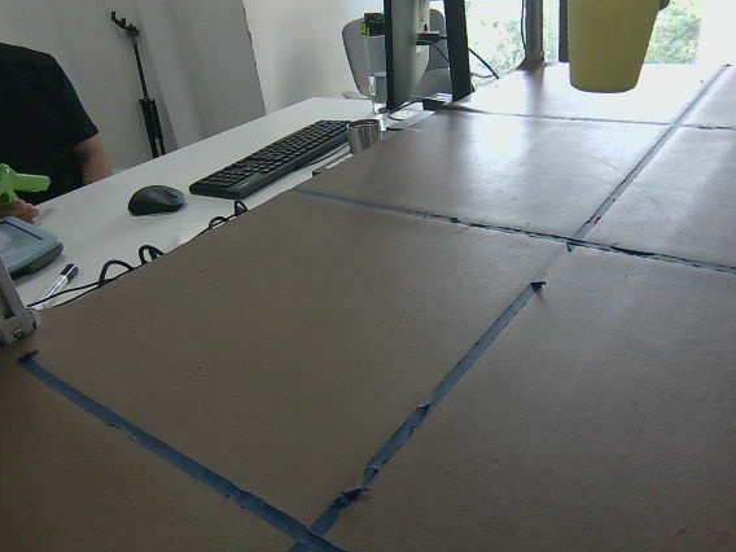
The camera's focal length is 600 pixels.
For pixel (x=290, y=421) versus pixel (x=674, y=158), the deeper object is pixel (x=674, y=158).
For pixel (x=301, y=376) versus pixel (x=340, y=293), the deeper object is pixel (x=340, y=293).
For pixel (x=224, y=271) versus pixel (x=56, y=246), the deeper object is pixel (x=56, y=246).
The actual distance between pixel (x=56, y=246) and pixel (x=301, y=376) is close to 0.683 m.
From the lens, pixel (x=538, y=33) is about 1.284 m away.
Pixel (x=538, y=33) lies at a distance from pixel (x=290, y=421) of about 1.143 m.
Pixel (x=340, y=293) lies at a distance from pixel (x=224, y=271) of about 0.148 m.
